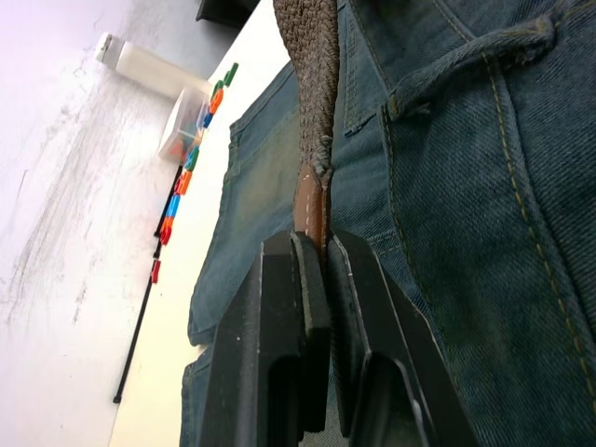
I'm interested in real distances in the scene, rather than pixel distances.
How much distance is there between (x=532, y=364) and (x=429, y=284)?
0.135 feet

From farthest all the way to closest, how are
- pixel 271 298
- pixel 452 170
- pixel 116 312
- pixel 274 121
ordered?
pixel 116 312 → pixel 274 121 → pixel 452 170 → pixel 271 298

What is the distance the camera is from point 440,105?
0.142 meters

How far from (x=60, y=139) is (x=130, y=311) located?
323 mm

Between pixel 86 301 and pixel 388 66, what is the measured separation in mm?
583

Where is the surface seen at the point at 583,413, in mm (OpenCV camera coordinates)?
(68, 45, 86)

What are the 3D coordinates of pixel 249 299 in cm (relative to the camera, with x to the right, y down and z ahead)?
(-0.9, 1.4, 6.7)

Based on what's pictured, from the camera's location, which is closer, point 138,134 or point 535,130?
point 535,130

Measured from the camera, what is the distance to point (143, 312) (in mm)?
622

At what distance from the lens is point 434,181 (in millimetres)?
135

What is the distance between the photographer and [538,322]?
0.097 meters

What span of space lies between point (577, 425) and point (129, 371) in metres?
0.624

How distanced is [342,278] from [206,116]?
0.656 meters

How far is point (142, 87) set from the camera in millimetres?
735

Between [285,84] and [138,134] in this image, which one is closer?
[285,84]

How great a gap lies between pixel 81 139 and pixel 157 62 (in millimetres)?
220

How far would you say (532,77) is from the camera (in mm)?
116

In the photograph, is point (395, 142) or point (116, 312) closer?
point (395, 142)

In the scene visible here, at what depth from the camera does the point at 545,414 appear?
9.2 cm

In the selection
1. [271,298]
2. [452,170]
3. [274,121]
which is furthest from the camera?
[274,121]

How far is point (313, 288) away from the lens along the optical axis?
0.068 meters

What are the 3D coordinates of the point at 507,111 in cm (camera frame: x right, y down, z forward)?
(6.9, -3.7, 11.9)

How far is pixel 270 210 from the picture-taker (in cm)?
32.4
